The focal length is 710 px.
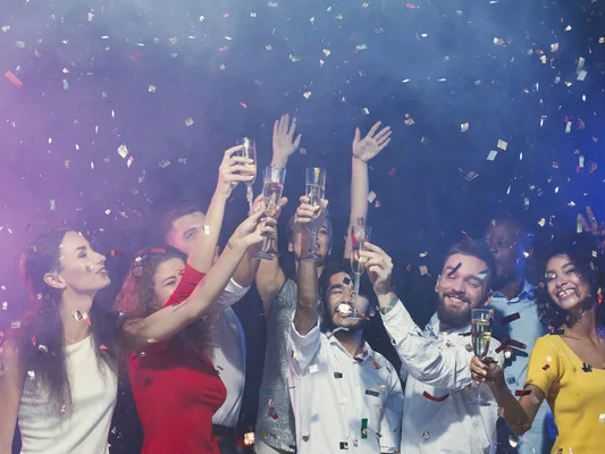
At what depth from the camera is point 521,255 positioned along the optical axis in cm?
371

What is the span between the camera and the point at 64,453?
2.79 m

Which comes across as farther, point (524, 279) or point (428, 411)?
point (524, 279)

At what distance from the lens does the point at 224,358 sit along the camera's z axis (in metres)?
3.18

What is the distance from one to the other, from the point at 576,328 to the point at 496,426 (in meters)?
0.58

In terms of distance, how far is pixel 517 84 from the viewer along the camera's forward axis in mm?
4266

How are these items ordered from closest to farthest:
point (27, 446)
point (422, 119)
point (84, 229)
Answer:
point (27, 446), point (84, 229), point (422, 119)

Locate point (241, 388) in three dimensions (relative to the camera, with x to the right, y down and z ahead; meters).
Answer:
(-0.28, 0.73, 3.22)

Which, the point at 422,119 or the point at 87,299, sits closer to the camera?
the point at 87,299

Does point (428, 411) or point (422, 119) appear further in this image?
point (422, 119)

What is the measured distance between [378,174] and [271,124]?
739 mm

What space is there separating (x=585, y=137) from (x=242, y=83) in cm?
217

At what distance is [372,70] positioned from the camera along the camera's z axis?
4038mm

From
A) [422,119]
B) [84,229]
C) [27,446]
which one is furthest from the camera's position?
[422,119]

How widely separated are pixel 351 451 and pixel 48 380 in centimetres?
126

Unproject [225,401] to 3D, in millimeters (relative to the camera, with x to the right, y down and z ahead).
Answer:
(-335, 757, 3108)

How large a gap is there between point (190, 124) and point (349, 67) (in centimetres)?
96

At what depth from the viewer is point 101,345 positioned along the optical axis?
2.93 m

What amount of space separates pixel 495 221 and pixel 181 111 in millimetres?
1761

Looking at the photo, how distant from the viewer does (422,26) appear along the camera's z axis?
411 centimetres

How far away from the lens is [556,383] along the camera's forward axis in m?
3.06

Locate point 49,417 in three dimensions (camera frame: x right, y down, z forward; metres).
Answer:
(-1.00, 0.75, 2.82)

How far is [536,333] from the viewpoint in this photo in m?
3.41
